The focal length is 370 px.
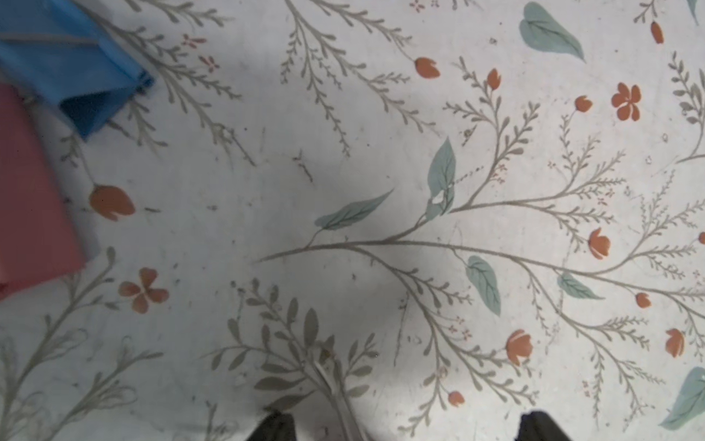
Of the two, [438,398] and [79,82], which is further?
[438,398]

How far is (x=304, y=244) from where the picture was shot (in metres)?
0.126

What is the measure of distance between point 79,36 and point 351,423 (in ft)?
0.440

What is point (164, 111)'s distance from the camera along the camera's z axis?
0.404 ft

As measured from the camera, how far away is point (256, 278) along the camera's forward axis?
12.3 cm

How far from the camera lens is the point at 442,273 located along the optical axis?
0.131 meters

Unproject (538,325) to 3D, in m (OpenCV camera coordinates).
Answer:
(0.073, 0.038, 0.134)

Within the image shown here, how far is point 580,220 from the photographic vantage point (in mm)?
139

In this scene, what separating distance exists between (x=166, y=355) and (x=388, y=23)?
4.98 inches

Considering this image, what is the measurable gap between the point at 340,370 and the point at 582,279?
0.330ft

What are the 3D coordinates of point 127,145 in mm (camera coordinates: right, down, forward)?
(-67, -21, 122)

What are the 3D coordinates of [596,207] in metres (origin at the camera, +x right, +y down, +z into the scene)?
(0.102, -0.005, 0.140)

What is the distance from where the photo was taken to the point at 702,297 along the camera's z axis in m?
0.145

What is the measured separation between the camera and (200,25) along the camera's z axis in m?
0.126

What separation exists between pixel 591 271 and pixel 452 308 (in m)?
0.062

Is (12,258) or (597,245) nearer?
(12,258)

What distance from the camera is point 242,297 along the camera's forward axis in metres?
0.123

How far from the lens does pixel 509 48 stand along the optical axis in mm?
139

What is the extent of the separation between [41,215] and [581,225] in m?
0.177

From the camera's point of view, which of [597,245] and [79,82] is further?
[597,245]

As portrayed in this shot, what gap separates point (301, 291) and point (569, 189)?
0.111m
